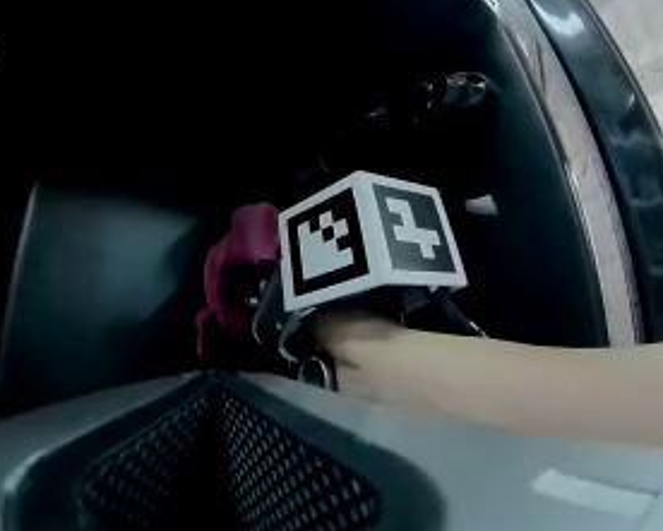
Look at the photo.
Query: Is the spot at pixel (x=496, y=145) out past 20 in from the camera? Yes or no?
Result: no
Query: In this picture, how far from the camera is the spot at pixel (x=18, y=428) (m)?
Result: 0.056 m
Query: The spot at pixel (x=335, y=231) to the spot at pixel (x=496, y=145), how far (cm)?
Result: 14.3 cm
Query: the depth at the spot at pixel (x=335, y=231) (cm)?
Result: 20.0 cm
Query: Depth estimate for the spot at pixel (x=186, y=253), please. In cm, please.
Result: 36.0 cm
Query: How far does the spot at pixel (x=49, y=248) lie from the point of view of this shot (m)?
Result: 0.261 m
